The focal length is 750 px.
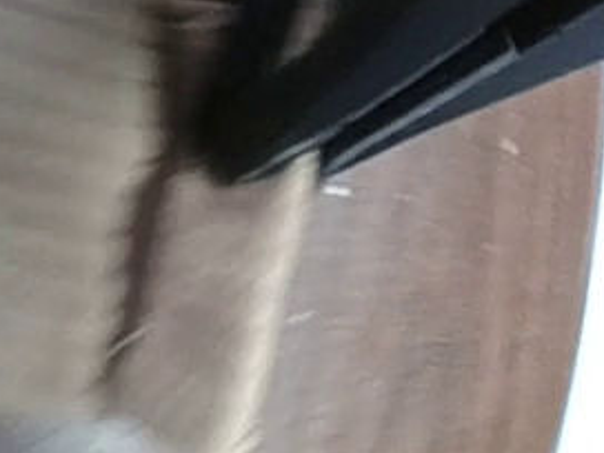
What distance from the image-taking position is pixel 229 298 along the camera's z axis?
0.13 m

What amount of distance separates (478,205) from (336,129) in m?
0.09

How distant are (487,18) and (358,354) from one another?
103mm

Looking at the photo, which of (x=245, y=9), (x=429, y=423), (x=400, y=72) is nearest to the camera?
(x=400, y=72)

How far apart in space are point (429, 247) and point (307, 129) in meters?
0.08

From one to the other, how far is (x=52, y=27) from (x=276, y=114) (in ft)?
0.14

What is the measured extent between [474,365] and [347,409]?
0.05 meters

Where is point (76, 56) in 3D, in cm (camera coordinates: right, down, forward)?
(-4.0, -3.0, 12.5)

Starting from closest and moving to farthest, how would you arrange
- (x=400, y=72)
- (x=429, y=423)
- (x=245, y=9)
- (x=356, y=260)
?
1. (x=400, y=72)
2. (x=245, y=9)
3. (x=356, y=260)
4. (x=429, y=423)

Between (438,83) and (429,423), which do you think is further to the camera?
(429,423)

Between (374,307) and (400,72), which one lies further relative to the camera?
(374,307)

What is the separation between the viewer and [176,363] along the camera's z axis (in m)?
0.14

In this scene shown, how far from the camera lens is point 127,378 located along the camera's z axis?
141 millimetres

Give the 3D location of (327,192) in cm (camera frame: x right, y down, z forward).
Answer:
(0.6, -0.8, 16.7)

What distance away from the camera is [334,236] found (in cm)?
17.0

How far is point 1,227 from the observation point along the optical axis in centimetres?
12.2

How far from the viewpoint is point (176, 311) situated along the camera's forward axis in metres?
0.14

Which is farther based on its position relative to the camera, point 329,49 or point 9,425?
point 9,425

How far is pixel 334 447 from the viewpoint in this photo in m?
0.18

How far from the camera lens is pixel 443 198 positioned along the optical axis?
192 millimetres

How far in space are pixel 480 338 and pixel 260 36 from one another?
0.12 meters

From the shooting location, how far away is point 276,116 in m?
0.12

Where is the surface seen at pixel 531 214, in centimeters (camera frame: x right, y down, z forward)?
(6.9, -0.3, 21.8)
